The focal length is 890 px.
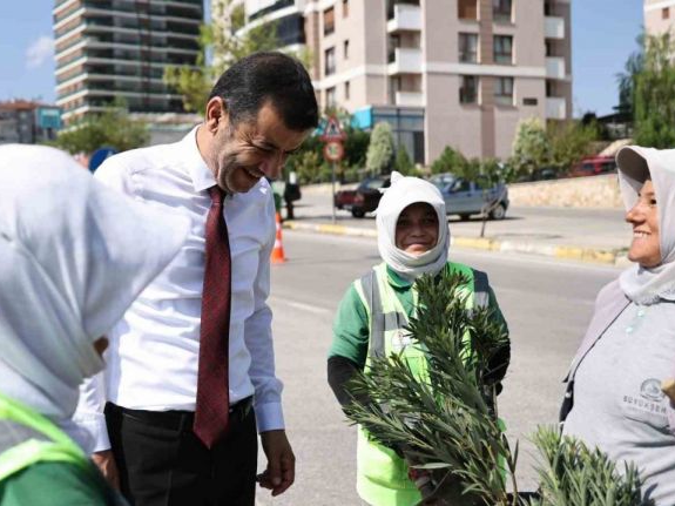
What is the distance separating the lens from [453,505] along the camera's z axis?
1.83 m

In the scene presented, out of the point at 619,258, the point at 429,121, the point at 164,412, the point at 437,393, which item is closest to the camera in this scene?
the point at 437,393

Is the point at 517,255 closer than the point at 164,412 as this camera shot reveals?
No

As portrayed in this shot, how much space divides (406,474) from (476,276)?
67 cm

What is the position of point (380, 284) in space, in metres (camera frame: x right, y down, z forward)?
(0.14, 0.10, 2.92)

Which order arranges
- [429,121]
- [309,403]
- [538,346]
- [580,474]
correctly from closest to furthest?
[580,474] < [309,403] < [538,346] < [429,121]

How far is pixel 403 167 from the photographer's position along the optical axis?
47.7 metres

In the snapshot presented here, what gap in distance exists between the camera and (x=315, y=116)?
2.43 m

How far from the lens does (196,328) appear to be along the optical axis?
231 centimetres

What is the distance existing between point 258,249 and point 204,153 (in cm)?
31

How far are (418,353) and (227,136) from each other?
871mm

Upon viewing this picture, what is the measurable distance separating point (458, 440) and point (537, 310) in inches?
341

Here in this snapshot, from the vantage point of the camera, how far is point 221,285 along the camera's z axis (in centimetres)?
234

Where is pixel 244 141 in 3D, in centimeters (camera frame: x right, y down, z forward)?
(-25, -30, 240)

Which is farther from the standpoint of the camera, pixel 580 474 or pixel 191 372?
pixel 191 372

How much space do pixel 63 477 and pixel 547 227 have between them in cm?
2289

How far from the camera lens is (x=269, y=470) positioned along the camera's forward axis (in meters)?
2.64

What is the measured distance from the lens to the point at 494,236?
20.5m

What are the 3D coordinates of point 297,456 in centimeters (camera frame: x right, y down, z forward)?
(-23, 117, 515)

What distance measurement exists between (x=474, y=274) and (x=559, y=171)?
42.4m

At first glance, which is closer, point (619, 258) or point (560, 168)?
point (619, 258)

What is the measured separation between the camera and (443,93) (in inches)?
2381

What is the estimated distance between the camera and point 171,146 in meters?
2.53
